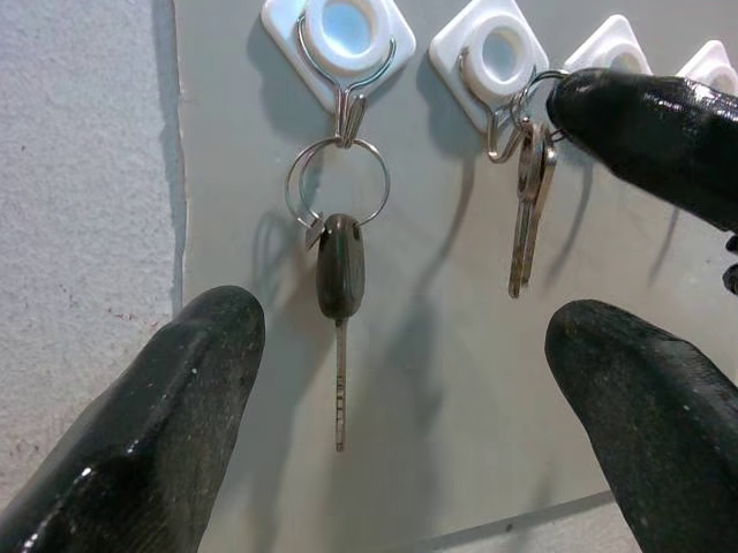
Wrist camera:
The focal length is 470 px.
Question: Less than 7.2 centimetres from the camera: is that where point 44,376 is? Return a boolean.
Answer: false

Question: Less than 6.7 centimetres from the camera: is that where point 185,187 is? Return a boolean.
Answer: false

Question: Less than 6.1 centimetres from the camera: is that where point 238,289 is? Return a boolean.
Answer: false

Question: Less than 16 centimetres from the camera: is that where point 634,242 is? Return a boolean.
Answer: false

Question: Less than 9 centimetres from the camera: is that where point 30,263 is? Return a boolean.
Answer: false

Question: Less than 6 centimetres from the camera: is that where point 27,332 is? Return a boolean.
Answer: false

